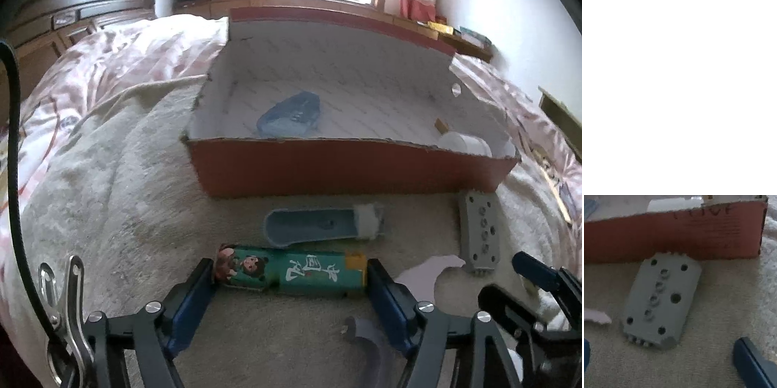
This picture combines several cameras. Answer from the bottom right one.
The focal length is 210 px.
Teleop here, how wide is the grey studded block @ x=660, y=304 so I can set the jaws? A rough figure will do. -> ~4 centimeters
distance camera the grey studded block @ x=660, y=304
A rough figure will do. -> ~14 centimeters
